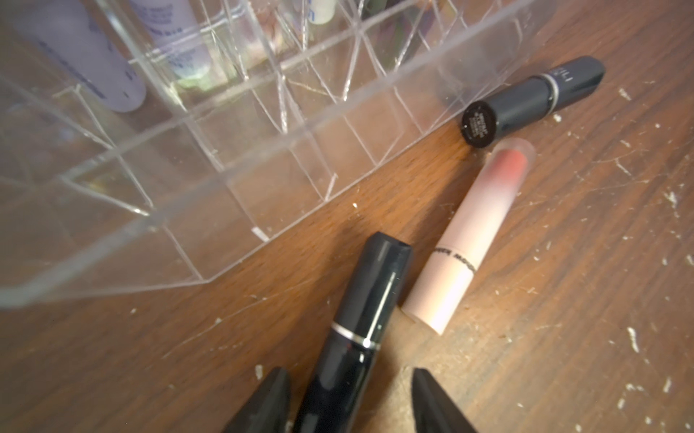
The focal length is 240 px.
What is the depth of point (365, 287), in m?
0.09
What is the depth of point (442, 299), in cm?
10.0
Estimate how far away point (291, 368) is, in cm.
10.1
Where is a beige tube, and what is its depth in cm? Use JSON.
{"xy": [463, 244], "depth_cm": 10.5}
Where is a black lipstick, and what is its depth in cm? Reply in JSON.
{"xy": [497, 114], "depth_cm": 11.7}
